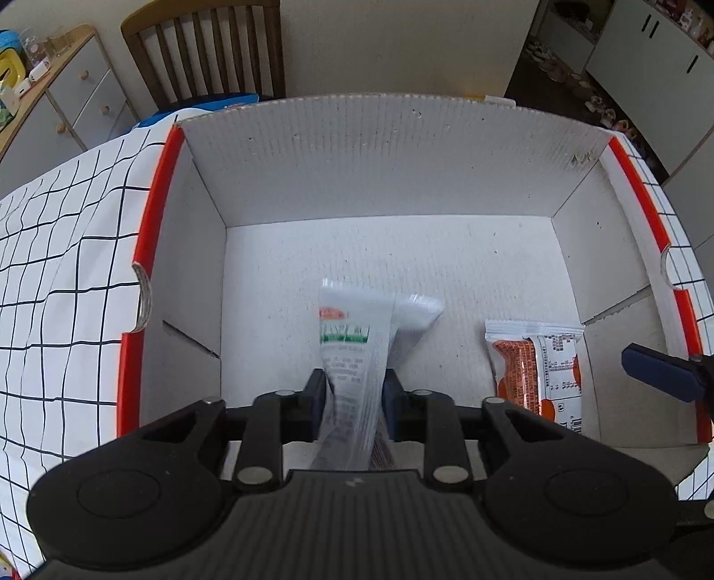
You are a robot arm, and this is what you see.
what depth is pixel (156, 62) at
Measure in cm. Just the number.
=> 65.3
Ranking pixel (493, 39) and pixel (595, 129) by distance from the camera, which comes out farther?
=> pixel (493, 39)
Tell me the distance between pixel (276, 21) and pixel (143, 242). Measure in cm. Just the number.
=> 76.9
